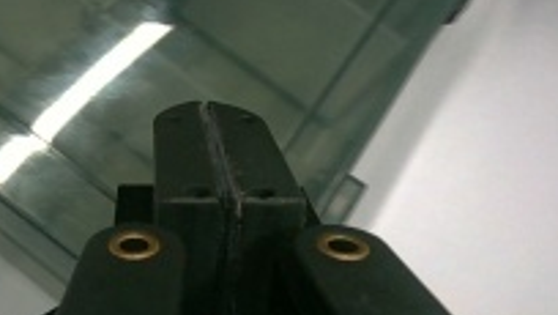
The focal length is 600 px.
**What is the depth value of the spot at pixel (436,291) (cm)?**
18.7

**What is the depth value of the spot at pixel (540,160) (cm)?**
23.0

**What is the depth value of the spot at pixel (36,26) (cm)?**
13.2

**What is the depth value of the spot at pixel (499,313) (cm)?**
19.2

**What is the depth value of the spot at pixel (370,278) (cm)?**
7.6

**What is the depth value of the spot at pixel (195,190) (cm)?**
8.8

